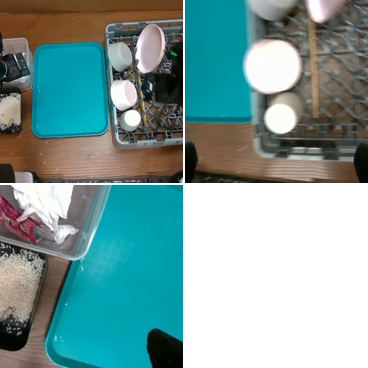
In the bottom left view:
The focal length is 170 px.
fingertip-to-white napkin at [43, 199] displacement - left by 1.6 inches / up by 2.6 inches / forward by 8.3 inches
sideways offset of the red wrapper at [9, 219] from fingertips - left by 3.4 inches
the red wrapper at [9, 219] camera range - 9.5 inches
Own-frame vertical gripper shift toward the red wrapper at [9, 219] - up
